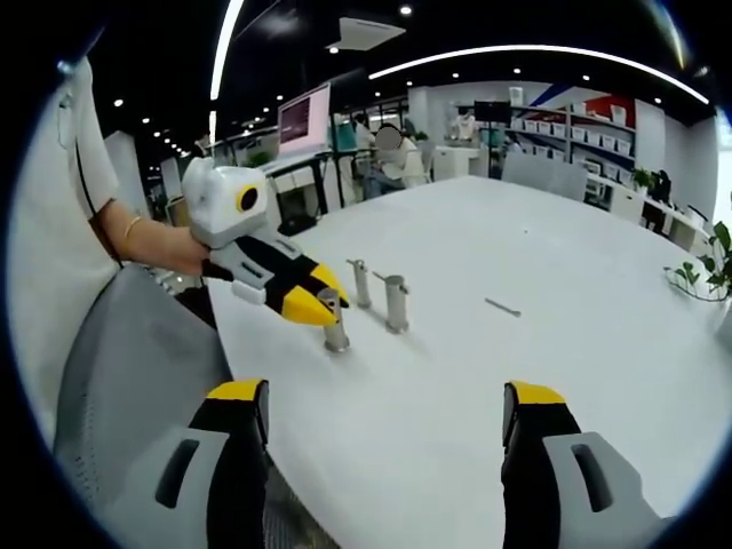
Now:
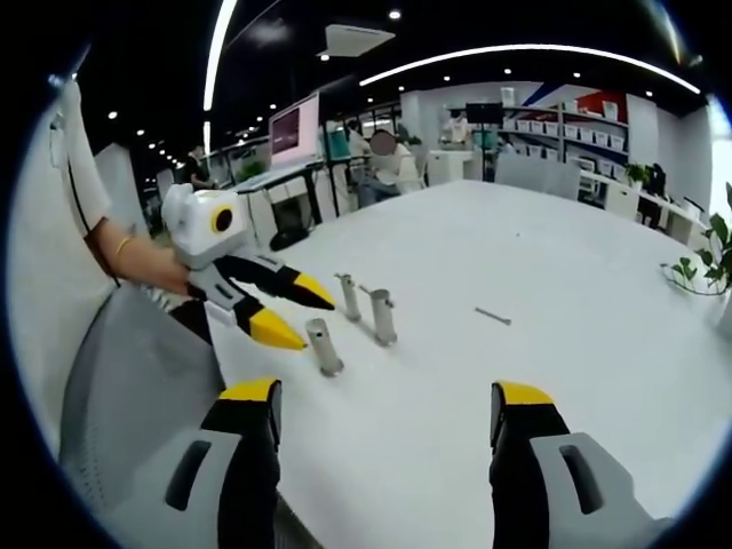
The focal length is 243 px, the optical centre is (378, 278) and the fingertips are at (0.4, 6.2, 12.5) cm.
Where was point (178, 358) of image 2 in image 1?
[182, 342]
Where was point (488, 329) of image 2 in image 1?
[498, 321]
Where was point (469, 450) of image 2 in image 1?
[479, 441]
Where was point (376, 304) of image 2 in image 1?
[390, 290]
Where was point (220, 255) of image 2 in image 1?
[240, 235]
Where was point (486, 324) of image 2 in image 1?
[496, 315]
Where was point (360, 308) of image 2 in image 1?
[372, 294]
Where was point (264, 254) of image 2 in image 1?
[281, 238]
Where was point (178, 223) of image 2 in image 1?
[200, 199]
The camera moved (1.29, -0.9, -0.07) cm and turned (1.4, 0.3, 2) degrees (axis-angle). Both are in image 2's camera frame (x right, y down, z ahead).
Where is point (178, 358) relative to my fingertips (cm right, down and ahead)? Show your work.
Match in image 1: (182, 342)
Lens distortion: too large to triangulate
Depth by eye ≈ 20.9 cm
Right of the camera ≈ -24.2 cm
Down from the camera ≈ 9.7 cm
Offset = (right, down, depth) - fingertips = (-24.2, 9.7, 20.9) - (0.4, 6.2, 12.5) = (-24.6, 3.5, 8.4) cm
Would the fingertips close on that exact spot? no
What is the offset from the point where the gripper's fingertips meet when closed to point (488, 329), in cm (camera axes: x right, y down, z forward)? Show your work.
Match in image 1: (498, 321)
Lens distortion: too large to triangulate
Depth by eye ≈ 26.0 cm
Right of the camera ≈ 13.0 cm
Down from the camera ≈ 6.0 cm
Offset = (right, down, depth) - fingertips = (13.0, 6.0, 26.0) - (0.4, 6.2, 12.5) = (12.6, -0.2, 13.5) cm
Would the fingertips close on that exact spot? no
